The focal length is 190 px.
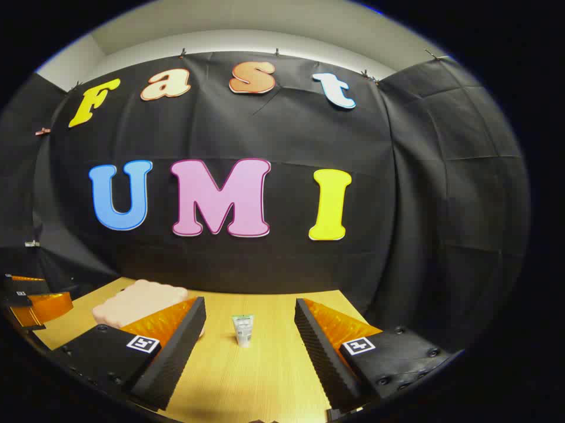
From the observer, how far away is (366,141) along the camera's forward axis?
0.740 meters

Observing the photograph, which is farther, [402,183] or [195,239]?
[402,183]

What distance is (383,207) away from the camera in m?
0.776

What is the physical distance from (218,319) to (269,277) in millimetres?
284

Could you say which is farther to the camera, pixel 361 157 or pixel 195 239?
pixel 361 157

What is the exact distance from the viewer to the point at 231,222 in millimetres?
643

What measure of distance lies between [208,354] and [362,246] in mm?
740

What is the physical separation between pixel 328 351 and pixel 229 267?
0.683m

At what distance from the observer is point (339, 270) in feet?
2.516

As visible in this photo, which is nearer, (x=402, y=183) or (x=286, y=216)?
(x=286, y=216)

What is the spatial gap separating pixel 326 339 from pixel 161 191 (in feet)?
2.307

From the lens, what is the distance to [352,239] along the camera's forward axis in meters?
0.757

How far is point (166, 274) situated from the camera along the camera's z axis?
2.176ft

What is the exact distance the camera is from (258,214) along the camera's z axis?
2.155ft

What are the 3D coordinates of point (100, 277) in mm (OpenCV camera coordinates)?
(-894, 380, 549)

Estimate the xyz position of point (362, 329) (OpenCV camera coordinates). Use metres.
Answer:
(0.052, 0.078, 0.084)

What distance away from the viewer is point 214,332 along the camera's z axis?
44.8 centimetres

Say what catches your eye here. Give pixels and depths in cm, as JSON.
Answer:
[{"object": "suitcase", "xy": [140, 302], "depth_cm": 34.4}, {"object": "tube", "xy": [242, 329], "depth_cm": 37.4}]
